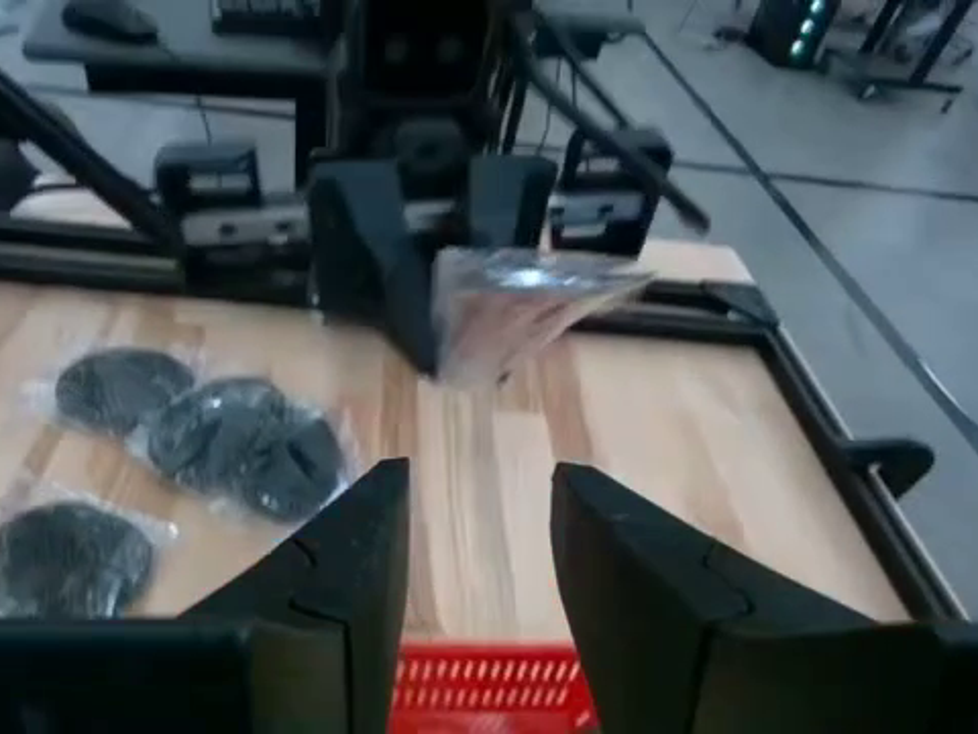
To line the gripper up with the red tray at (487, 690), it needs to move 2.5 cm right.
By my estimate, the red tray at (487, 690) is 34.6 cm from the camera.
For the jaws to point directly at the red tray at (487, 690), the camera frame direction is down.
